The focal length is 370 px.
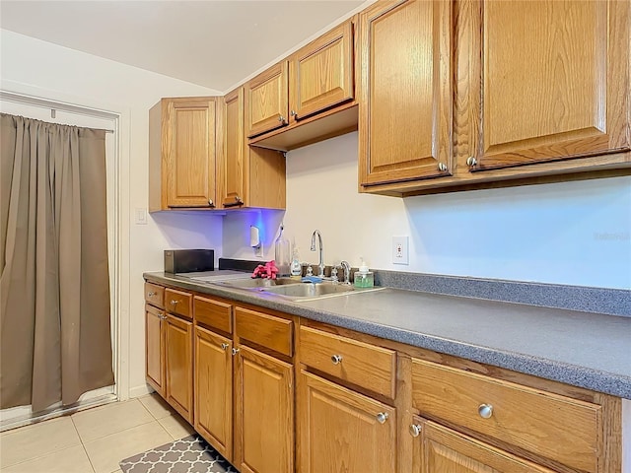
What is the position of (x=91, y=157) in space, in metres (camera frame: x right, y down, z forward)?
(-1.47, -0.52, 2.39)

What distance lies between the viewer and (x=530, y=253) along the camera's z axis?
4.29 ft

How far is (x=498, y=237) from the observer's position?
1397 mm

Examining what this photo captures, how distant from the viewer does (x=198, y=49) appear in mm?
2334

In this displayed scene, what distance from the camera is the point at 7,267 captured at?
2109mm

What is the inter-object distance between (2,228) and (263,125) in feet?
5.35

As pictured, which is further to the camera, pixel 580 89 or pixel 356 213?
pixel 356 213

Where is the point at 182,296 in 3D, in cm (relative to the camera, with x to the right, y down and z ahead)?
(-74, 33, 204)

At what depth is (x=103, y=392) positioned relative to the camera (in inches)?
98.9

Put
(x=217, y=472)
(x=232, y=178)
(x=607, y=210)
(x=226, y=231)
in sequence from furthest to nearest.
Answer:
(x=226, y=231) → (x=232, y=178) → (x=217, y=472) → (x=607, y=210)

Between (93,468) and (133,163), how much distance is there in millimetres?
1841

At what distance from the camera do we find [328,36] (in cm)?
164

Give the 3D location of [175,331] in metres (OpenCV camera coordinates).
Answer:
(-0.81, 0.55, 2.12)

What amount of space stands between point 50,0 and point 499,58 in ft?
7.01

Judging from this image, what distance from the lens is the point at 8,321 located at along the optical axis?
83.5 inches

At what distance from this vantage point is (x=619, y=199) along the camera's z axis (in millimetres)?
1125

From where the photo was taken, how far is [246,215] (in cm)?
273

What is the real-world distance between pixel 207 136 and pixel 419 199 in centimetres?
149

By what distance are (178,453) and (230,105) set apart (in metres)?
1.99

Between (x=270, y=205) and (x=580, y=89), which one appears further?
(x=270, y=205)

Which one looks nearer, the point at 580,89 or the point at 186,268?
the point at 580,89

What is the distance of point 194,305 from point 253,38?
5.29ft

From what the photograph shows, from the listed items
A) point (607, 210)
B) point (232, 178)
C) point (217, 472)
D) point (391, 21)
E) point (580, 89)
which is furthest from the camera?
point (232, 178)
